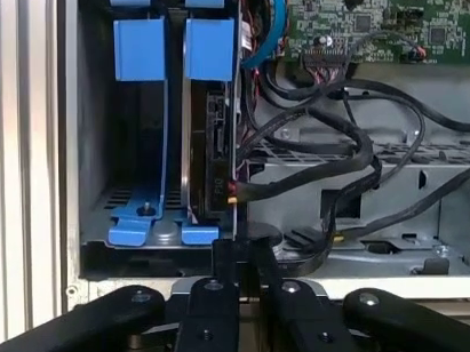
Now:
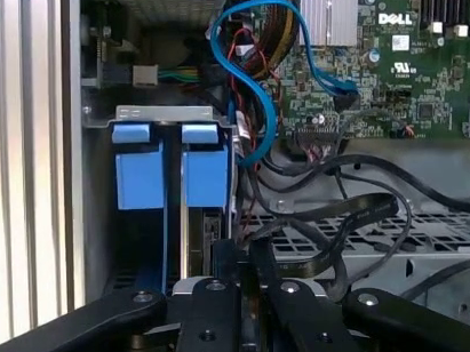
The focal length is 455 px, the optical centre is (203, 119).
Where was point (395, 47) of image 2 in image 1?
out of view
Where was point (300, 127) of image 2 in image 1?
[307, 48]
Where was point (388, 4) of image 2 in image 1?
out of view
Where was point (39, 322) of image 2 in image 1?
[33, 252]
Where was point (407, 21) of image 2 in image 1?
out of view
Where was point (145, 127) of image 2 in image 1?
out of view
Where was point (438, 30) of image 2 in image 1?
out of view
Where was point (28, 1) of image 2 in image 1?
out of view
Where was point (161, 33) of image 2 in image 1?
out of view
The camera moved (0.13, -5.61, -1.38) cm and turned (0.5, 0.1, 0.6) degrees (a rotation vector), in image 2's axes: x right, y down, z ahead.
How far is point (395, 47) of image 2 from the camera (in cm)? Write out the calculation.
Match in image 1: out of view, so can't triangulate
Depth: about 34.8 cm
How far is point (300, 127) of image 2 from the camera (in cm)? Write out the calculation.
Match in image 1: (307, 48)
Lens distortion: small
Without the rotation = (307, 48) rotated by (-0.5, -0.1, -0.6) degrees = (305, 51)
Disparity in y = 51 - 127 = -76 px
Pixels from centre = 51 - 119 = -68 px
Depth = (focal length * move down - pixels from centre * move ahead) / disparity = (455 * (-5.61) - (-68) * (-1.38)) / (-76) = (-2552.55 - 93.84) / (-76) = -2646.39 / (-76) = 34.8 cm
